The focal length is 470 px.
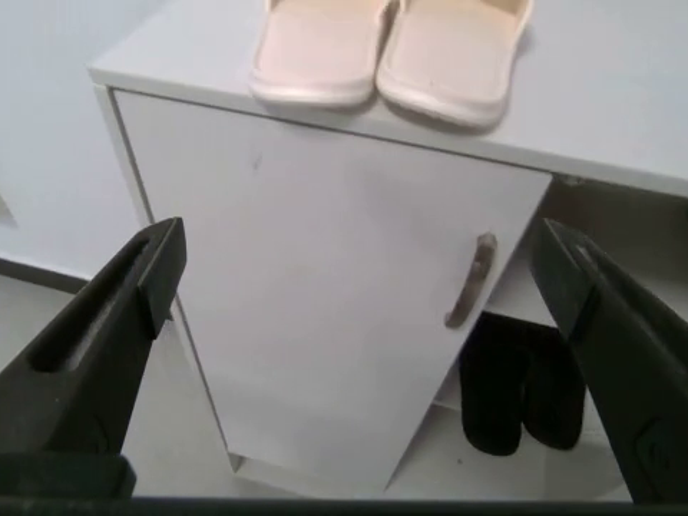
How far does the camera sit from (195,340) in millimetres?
525

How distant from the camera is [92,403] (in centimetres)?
7.6

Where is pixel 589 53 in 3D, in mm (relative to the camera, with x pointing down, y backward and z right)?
(-171, -393, 205)

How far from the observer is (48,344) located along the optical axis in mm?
79

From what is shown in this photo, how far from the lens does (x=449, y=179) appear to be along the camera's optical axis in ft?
0.982

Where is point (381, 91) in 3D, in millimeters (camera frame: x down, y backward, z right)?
(-99, -276, 22)

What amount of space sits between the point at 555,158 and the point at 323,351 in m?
0.299

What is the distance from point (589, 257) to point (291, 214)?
25.8 centimetres

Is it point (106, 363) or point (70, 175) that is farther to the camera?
point (70, 175)

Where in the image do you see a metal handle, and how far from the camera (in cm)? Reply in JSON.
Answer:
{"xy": [475, 280], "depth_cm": 34.8}

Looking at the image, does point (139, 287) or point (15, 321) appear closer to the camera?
point (139, 287)

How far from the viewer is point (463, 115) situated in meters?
0.265

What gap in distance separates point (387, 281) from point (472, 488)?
0.604 meters

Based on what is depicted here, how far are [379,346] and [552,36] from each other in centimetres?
31.8

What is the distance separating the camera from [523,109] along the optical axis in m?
0.309

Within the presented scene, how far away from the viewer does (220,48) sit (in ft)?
1.042

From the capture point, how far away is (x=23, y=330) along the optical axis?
41.21 inches

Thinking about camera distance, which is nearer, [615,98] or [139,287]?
[139,287]
